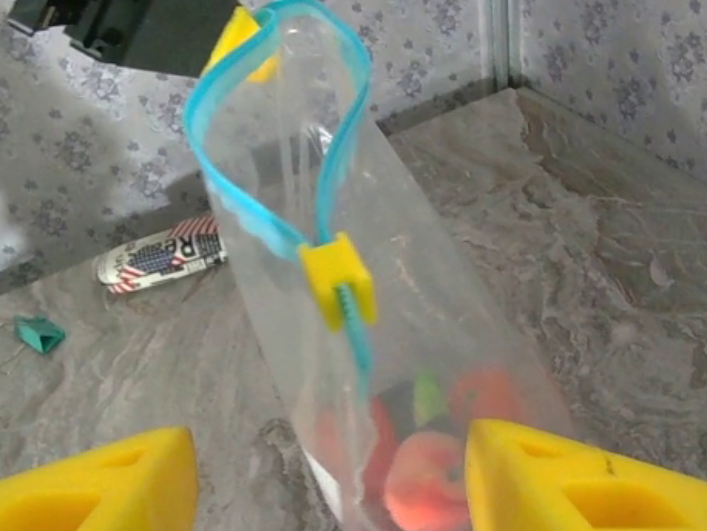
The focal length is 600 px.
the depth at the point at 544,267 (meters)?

~0.518 m.

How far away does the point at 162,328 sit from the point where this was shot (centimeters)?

~54.5 cm.

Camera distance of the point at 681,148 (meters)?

~0.591 m.

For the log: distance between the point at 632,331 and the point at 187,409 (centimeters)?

~34.2 cm.

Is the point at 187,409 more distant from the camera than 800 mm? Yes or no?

No.

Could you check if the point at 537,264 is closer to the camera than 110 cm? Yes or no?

Yes.

